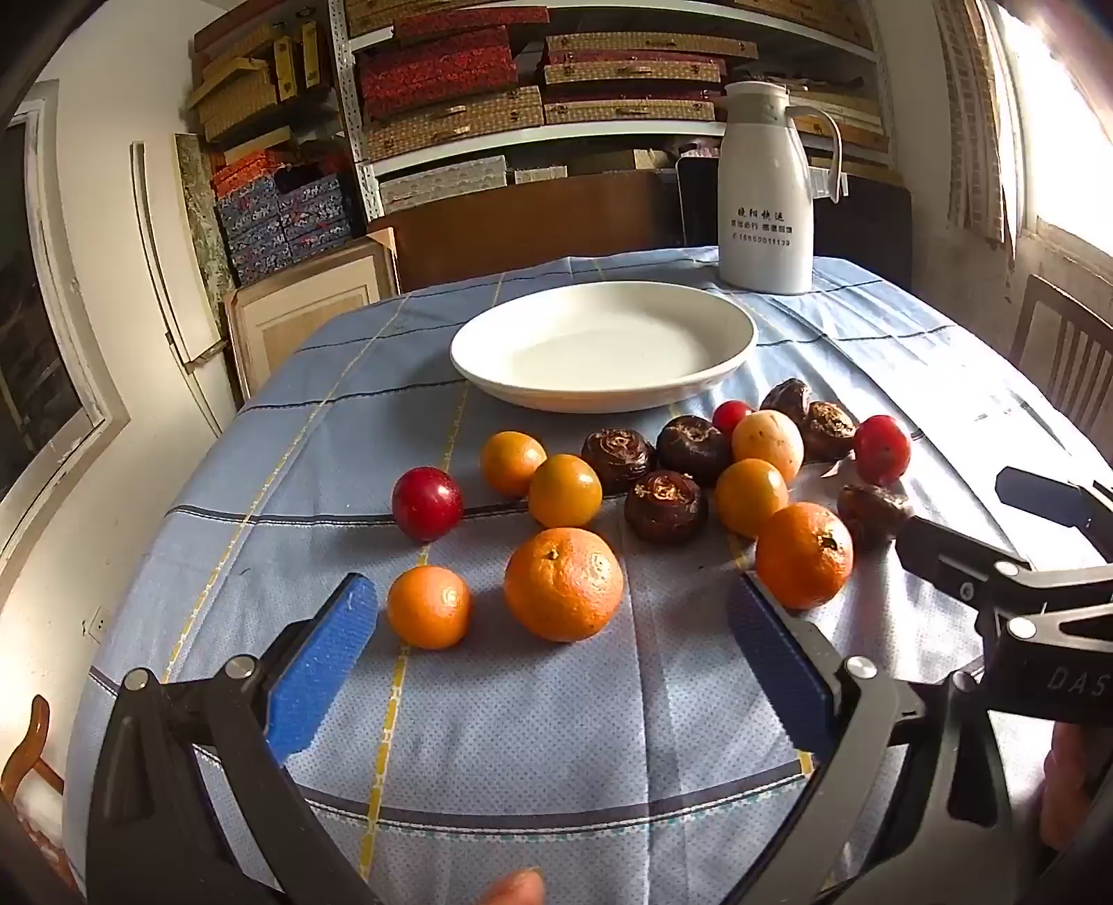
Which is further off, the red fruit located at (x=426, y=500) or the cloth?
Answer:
The red fruit is farther.
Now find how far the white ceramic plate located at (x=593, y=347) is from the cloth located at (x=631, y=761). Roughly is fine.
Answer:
roughly 13 in
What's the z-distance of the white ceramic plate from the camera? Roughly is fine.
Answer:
Around 15 in.
